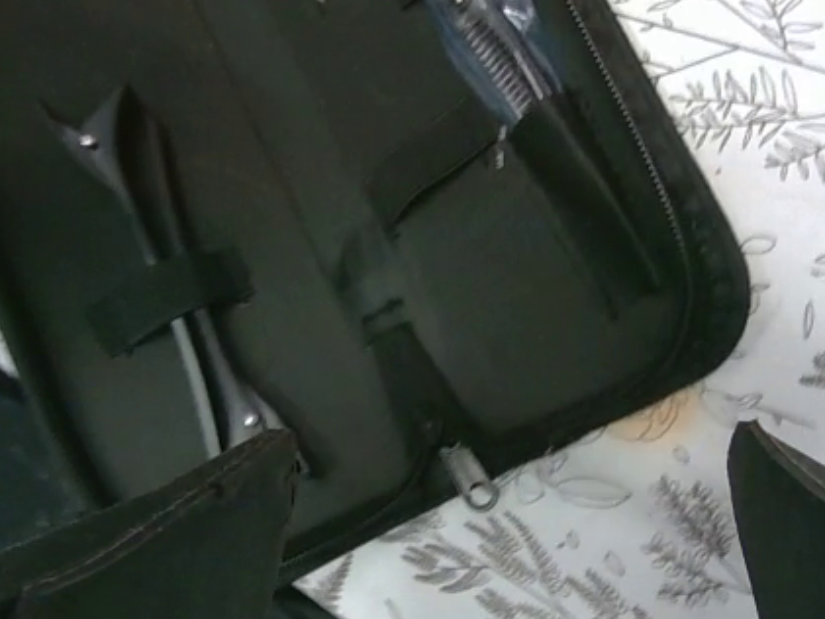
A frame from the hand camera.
Suppose the image is mirrored across its vertical midline. Is the black elastic strap seen at x=181, y=285 then right or left of centre? right
Turned a quarter turn clockwise, would the black pouch seen at x=447, y=294 sit above the black elastic strap seen at x=181, y=285 in the picture? no
